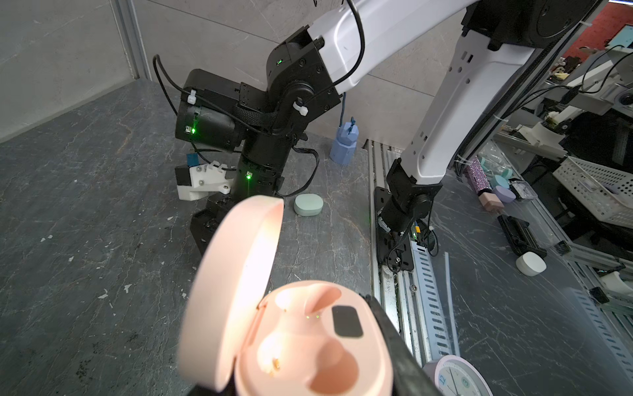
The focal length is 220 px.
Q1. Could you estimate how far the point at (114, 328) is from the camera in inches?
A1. 10.6 inches

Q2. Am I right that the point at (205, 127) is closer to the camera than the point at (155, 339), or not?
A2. Yes

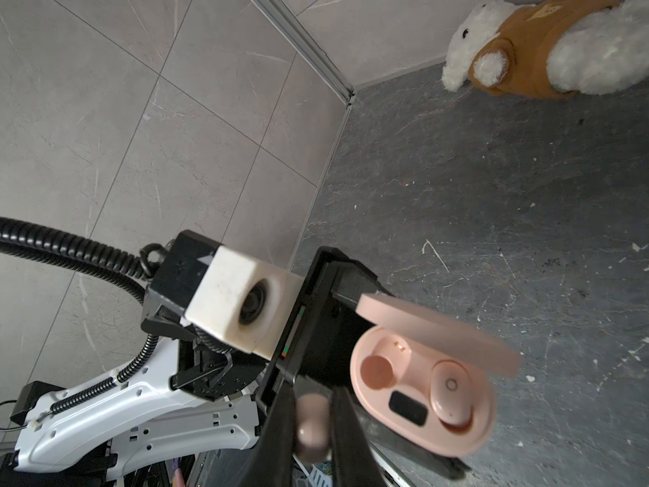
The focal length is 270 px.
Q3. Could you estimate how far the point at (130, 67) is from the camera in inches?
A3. 20.3 inches

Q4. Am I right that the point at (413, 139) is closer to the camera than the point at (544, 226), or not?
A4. No

